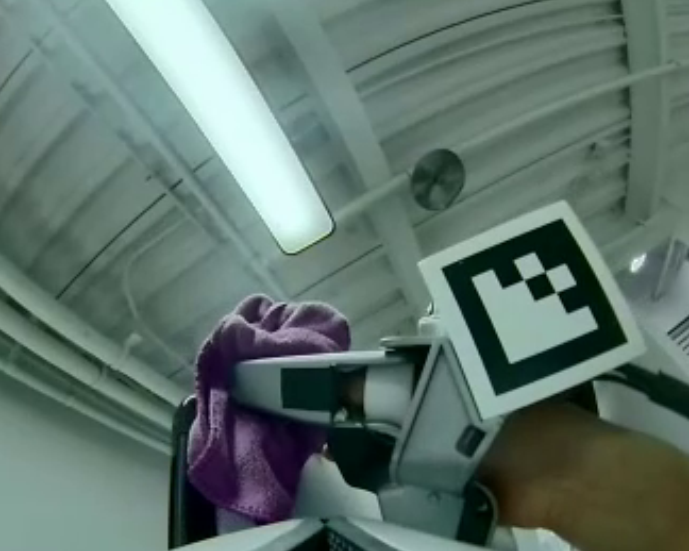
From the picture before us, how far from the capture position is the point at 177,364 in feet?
5.161

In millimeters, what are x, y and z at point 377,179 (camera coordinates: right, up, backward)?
(119, 344, -1182)

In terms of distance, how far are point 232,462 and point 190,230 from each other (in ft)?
4.221

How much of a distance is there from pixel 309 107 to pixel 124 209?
0.802 metres

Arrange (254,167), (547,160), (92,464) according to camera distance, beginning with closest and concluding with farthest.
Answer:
(254,167)
(92,464)
(547,160)

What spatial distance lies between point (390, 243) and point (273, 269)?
53.5 cm

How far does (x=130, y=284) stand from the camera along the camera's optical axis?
4.200ft

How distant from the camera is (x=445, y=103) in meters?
1.317

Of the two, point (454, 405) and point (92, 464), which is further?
point (92, 464)

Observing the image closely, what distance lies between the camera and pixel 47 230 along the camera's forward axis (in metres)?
1.050

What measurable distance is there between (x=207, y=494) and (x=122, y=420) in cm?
151.3

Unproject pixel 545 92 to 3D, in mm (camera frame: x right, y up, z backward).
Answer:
(940, 903, -1393)

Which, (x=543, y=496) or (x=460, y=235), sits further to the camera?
(x=460, y=235)

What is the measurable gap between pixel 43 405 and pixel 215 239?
43.09 inches

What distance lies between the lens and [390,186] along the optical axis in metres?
1.169

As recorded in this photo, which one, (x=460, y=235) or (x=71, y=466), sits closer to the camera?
(x=71, y=466)

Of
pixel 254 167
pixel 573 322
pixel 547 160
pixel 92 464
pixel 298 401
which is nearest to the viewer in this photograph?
pixel 573 322

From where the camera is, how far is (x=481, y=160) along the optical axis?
1.499m

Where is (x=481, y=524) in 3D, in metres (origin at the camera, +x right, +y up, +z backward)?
(0.062, -0.102, -0.107)

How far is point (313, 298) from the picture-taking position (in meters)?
1.624

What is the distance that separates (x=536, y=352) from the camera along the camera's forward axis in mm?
101

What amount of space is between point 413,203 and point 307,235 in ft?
2.208

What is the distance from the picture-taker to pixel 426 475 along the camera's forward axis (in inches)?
4.20
